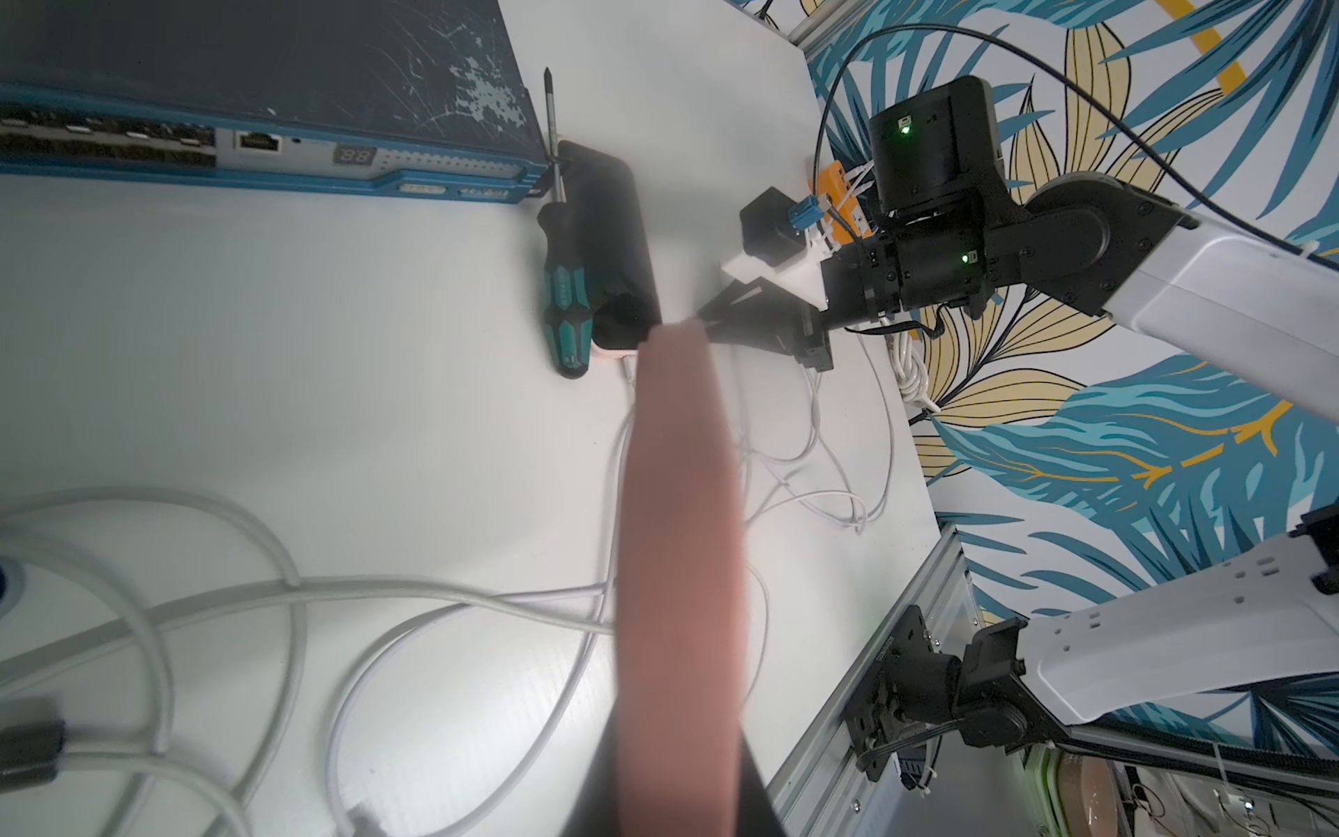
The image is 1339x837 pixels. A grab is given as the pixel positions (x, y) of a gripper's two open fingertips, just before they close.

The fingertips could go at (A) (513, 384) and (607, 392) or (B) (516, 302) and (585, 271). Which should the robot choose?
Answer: B

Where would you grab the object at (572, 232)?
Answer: [[506, 303], [592, 292]]

